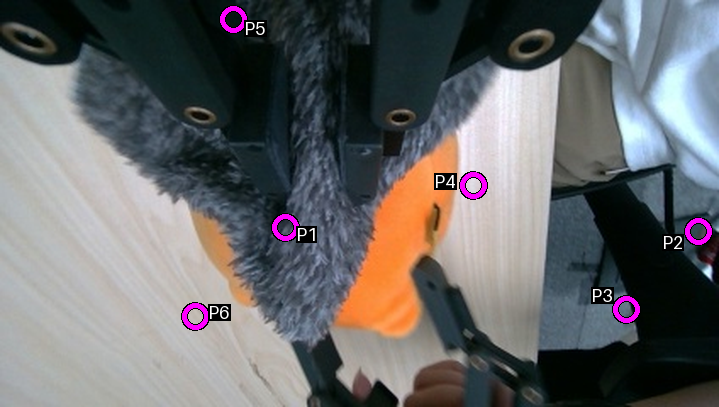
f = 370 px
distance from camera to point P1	9.2 centimetres
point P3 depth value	142.3 centimetres
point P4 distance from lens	24.0 centimetres
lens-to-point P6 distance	29.7 centimetres
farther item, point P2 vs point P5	point P2
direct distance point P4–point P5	20.0 centimetres
